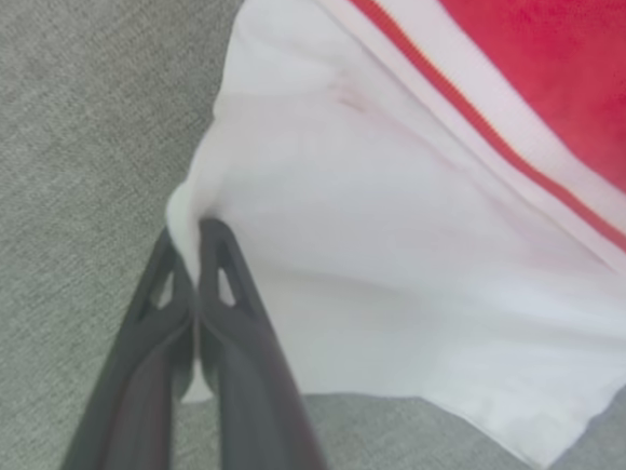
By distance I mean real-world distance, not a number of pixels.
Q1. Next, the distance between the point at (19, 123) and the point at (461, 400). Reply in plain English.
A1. The distance separating the point at (19, 123) and the point at (461, 400) is roughly 5.3 inches.

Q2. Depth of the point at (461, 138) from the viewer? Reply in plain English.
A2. The distance from the camera to the point at (461, 138) comes out to 5.1 inches.

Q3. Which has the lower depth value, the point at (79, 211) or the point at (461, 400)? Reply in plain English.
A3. Of the two, the point at (79, 211) and the point at (461, 400), the one nearest the camera is the point at (79, 211).

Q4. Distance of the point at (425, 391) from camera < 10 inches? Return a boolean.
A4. true

